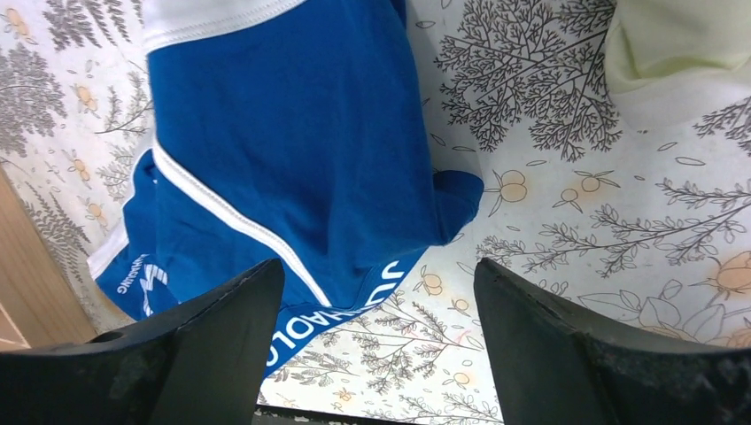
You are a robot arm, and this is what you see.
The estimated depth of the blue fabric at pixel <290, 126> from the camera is 164 mm.
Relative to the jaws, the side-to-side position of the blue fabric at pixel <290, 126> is 37 mm to the left.
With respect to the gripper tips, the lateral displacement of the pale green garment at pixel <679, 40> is 86 mm to the right.
